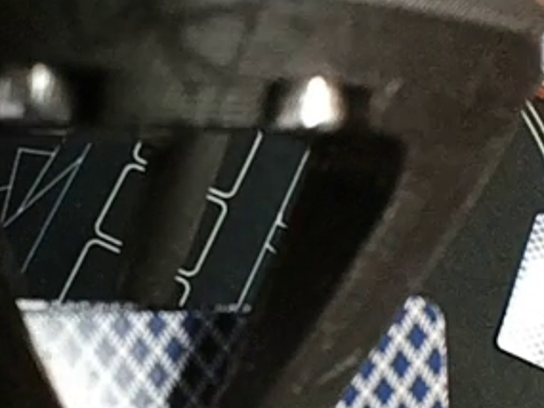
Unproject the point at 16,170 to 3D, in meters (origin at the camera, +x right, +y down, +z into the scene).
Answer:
(-0.110, -0.015, 0.260)

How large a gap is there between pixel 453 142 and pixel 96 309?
0.142 ft

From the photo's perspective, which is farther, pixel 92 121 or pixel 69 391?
pixel 69 391

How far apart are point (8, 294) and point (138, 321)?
2.8 cm

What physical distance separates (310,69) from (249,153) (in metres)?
0.220

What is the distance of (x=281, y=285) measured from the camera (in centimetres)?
6.1

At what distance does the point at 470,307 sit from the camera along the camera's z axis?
0.816ft

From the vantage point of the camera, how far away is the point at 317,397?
0.199ft

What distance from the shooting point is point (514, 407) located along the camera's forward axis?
0.777ft

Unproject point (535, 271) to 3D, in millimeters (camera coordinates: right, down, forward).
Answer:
(111, 27, 253)

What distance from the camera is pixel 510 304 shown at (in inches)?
9.80

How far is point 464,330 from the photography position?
0.807ft

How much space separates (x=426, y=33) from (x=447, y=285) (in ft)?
0.711

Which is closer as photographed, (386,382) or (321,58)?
(321,58)

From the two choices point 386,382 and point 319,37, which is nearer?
point 319,37

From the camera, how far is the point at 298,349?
58mm

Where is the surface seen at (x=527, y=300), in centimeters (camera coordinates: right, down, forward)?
(10.6, 3.9, 24.9)

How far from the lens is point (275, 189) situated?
0.857 ft

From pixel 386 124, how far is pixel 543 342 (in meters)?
0.227

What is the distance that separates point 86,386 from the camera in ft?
0.224
